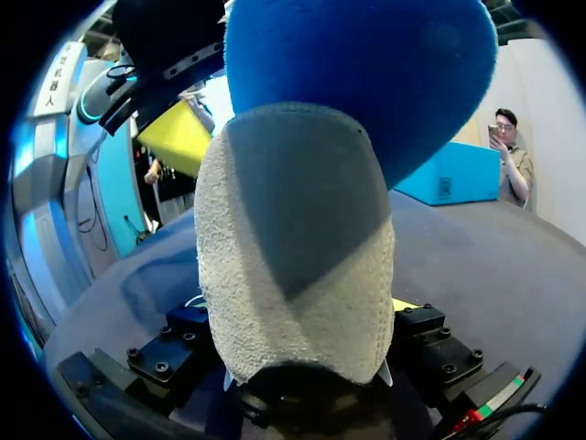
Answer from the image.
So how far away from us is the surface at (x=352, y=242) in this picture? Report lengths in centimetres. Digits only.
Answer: 5.2
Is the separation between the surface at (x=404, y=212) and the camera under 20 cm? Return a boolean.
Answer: False
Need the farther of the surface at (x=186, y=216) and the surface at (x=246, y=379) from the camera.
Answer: surface at (x=186, y=216)
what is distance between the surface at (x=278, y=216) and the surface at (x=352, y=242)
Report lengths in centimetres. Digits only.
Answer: 2.1
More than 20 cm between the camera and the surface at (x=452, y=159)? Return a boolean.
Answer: True
